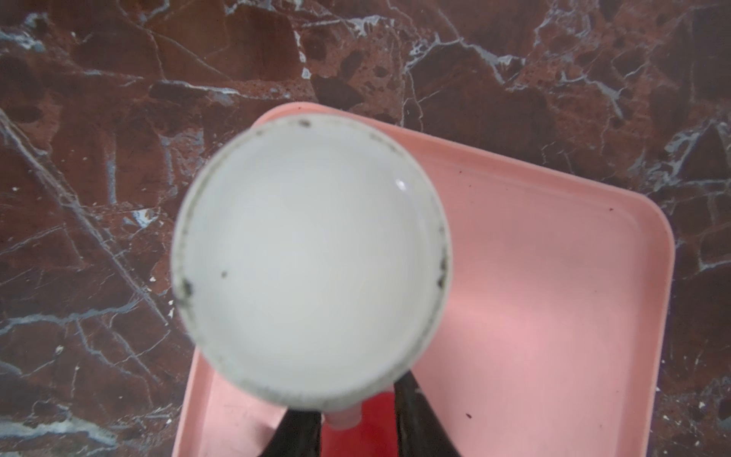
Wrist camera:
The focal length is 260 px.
Straight-line distance, pixel column 404, row 56 to pixel column 61, row 175 (inches)?
=> ~8.1 inches.
Estimate the real-world distance between pixel column 517, row 249 and pixel column 74, row 242. (in inches)
=> ~10.2 inches.
Say the depth of pixel column 490, row 262. (in inches)
=> ~6.4 inches.
